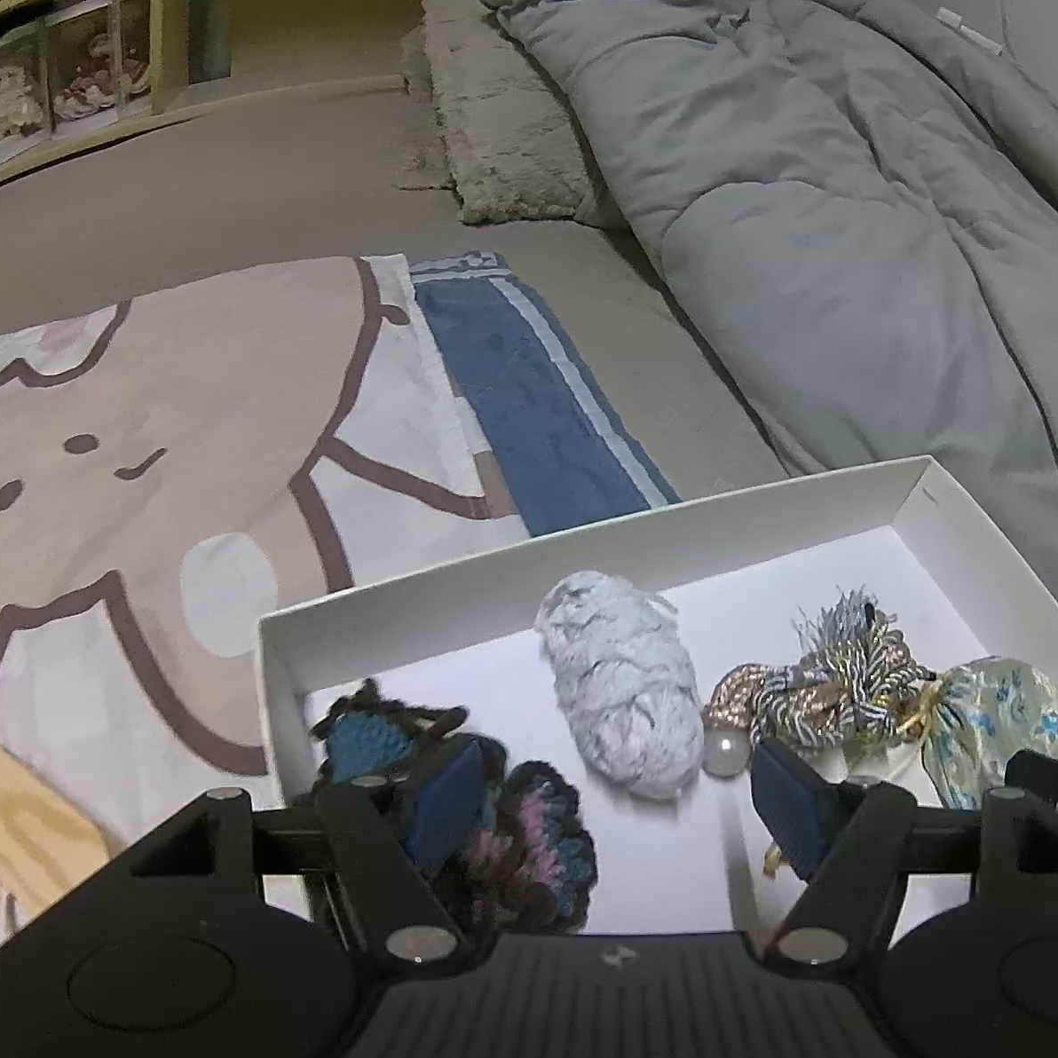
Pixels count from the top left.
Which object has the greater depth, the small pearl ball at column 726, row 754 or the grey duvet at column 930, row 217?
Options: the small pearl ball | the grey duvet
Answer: the grey duvet
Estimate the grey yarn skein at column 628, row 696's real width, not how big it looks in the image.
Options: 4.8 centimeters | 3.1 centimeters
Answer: 4.8 centimeters
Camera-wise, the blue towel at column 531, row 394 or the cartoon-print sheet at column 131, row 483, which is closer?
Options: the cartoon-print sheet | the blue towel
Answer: the cartoon-print sheet
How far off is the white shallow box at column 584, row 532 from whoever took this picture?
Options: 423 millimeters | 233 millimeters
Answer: 233 millimeters
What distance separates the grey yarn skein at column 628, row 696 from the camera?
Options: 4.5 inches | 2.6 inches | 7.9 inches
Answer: 7.9 inches
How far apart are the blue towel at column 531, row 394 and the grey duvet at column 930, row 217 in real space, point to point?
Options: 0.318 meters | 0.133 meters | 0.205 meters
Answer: 0.318 meters
